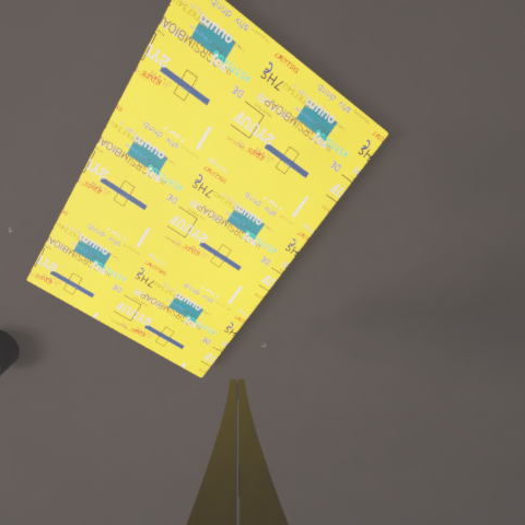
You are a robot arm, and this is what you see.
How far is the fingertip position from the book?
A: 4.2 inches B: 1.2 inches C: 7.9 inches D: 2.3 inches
A

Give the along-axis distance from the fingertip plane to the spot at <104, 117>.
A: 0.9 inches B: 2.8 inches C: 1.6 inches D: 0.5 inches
B

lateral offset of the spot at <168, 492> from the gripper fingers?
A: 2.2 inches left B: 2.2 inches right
A

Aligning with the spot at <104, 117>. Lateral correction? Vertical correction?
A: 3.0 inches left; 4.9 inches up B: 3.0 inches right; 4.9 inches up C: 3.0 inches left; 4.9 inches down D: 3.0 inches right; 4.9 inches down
A

